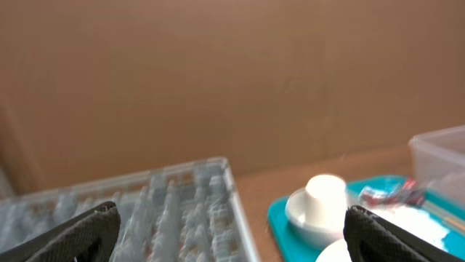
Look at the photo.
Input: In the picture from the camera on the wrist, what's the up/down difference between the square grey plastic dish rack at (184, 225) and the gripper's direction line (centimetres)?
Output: 29.3 down
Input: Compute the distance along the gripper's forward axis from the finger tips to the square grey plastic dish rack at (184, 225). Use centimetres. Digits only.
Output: 25.9
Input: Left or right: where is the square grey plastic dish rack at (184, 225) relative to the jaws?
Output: left
